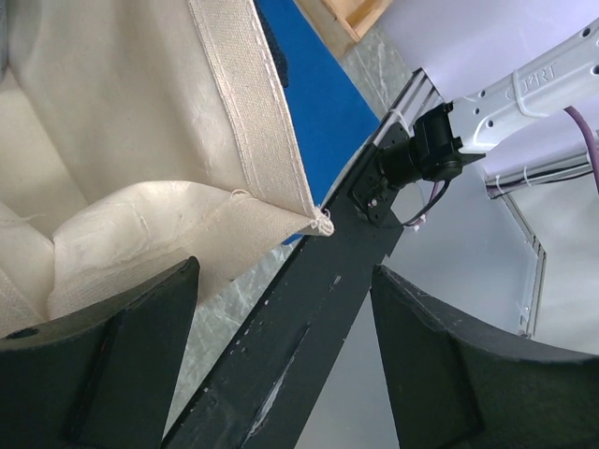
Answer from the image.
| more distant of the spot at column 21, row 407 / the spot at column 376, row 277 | The spot at column 376, row 277 |
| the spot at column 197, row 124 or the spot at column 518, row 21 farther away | The spot at column 518, row 21 |
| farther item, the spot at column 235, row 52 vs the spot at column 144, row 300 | The spot at column 235, row 52 |
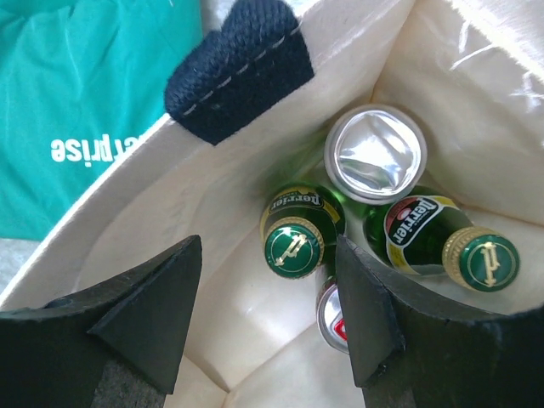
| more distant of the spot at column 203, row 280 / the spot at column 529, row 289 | The spot at column 203, row 280 |
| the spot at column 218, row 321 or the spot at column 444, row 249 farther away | The spot at column 218, row 321 |
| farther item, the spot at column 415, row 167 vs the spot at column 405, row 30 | The spot at column 415, row 167 |
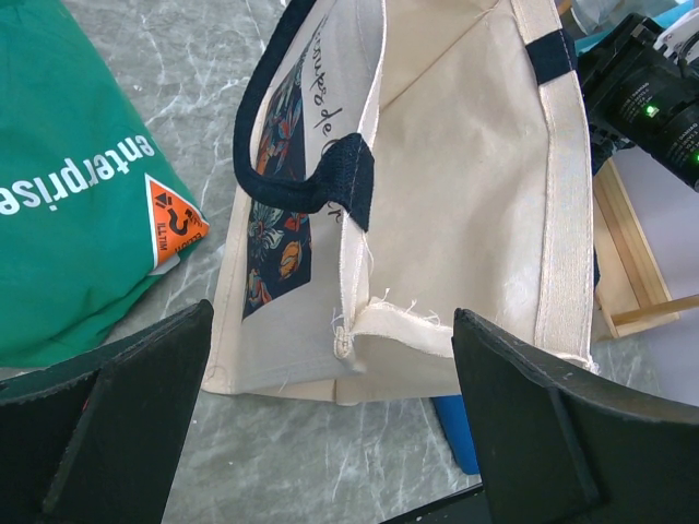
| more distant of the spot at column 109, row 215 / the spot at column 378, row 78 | The spot at column 109, row 215 |
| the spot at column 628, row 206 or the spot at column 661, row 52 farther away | The spot at column 628, row 206 |
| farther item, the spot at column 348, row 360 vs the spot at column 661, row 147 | The spot at column 661, row 147 |
